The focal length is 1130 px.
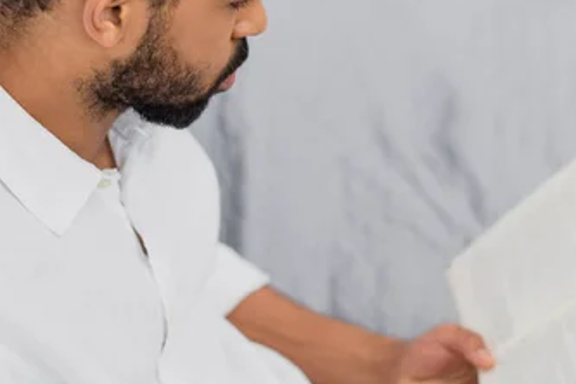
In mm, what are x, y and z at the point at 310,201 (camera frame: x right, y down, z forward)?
(26, 11, 1310)

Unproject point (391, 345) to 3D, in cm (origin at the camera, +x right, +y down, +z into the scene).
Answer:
(10, 15, 112)

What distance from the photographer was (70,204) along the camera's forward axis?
2.60 feet

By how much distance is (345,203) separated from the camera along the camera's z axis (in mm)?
1321

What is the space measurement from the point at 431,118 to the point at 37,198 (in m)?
0.74

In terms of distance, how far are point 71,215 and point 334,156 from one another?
601 mm

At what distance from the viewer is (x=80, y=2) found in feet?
2.43

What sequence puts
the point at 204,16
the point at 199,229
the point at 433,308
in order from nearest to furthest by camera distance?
1. the point at 204,16
2. the point at 199,229
3. the point at 433,308

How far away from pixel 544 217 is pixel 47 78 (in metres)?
0.49

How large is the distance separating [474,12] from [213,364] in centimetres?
75

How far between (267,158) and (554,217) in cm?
40

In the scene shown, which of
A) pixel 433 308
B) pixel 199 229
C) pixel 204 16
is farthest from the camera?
pixel 433 308

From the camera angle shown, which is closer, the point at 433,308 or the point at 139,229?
the point at 139,229

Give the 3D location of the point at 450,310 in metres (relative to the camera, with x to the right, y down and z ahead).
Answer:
(0.18, 0.13, 1.24)

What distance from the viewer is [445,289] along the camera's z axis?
1253 mm

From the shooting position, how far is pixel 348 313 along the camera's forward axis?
1.23m

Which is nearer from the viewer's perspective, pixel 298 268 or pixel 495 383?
pixel 495 383

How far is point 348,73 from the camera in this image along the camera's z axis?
1.42m

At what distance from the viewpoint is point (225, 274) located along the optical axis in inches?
42.9

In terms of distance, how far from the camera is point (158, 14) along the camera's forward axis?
2.50ft

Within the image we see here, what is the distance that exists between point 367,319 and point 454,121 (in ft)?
1.00

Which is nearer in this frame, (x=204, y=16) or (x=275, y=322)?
(x=204, y=16)

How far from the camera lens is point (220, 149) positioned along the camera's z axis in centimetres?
134
